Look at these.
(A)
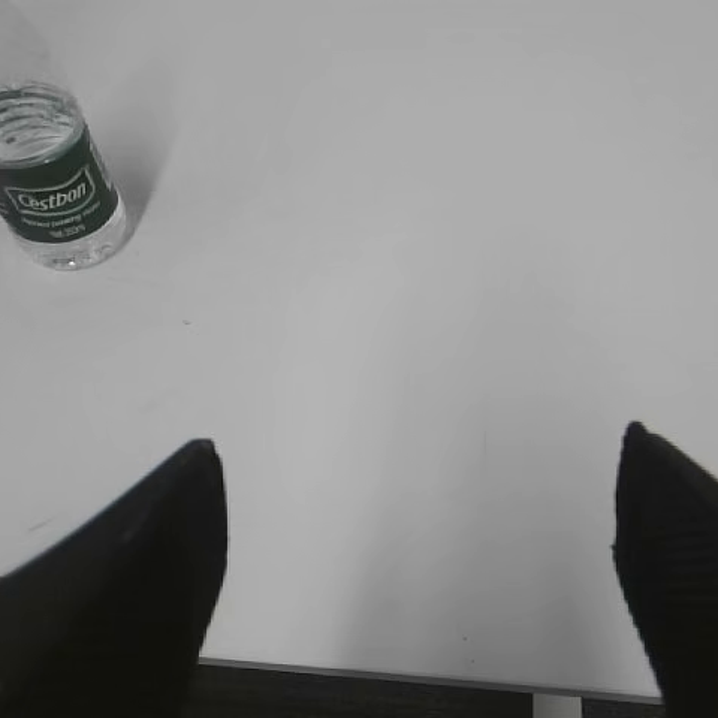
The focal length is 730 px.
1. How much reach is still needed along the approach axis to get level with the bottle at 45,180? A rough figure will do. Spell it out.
Two hundred sixty-four millimetres
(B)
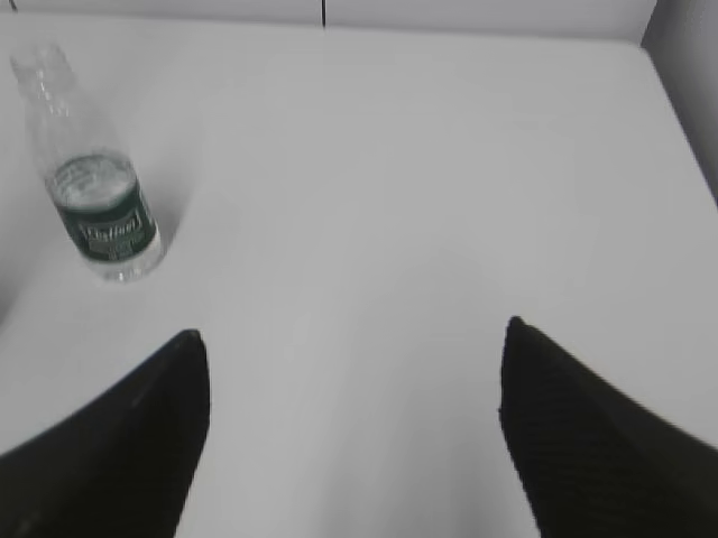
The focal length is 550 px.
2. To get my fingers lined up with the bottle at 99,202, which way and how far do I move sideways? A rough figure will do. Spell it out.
Left: one hundred seventy-two millimetres
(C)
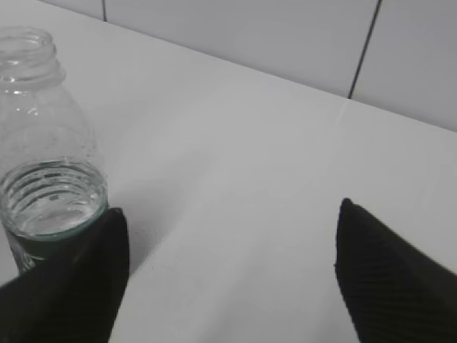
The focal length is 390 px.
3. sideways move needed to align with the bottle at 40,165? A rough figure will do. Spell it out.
Left: ninety-seven millimetres
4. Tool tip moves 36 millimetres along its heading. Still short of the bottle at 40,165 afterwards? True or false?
True
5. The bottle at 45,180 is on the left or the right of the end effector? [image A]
Left
